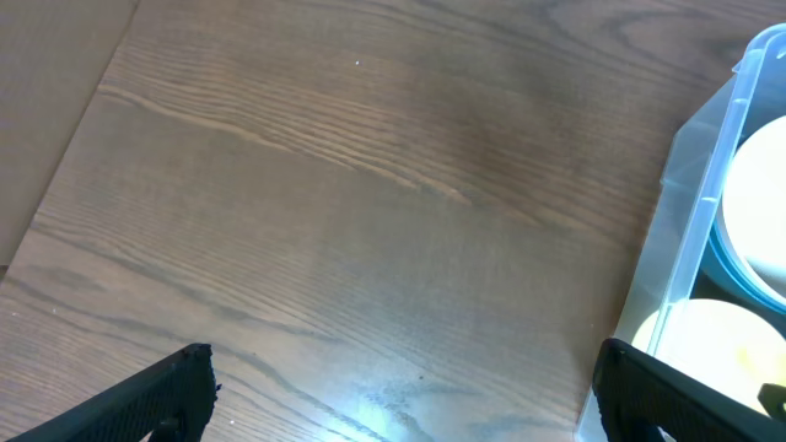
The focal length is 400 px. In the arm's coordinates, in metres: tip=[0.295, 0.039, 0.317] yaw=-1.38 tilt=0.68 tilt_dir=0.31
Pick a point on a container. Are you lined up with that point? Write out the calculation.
Container: at (746, 104)
Spot straight below the gripper: (424, 322)
Gap right in the picture ≈ 0.228 m
Gap up in the picture ≈ 0.154 m
Picture right, in the arm's axes = (cos(yaw), sin(yaw)) = (cos(-1.38), sin(-1.38)) = (0.190, -0.982)
Picture up, in the arm's axes = (-sin(yaw), cos(yaw)) = (0.982, 0.190)
Move = gap right × picture right + gap up × picture up = 0.228 × (0.190, -0.982) + 0.154 × (0.982, 0.190) = (0.195, -0.195) m
Goal = tip + move = (0.295, 0.039) + (0.195, -0.195) = (0.490, -0.156) m
Distance to move = √(0.195² + (-0.195)²) = 0.276 m
Lined up (within 0.02 m)? 0.276 ≥ 0.02, so no
